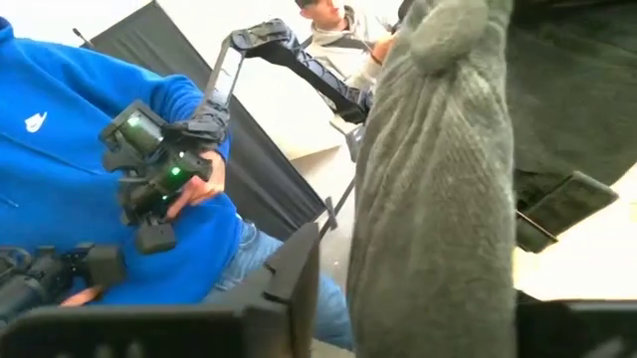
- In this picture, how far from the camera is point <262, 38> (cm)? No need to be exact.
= 57
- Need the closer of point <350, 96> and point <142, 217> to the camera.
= point <142, 217>
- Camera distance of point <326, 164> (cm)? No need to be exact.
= 336
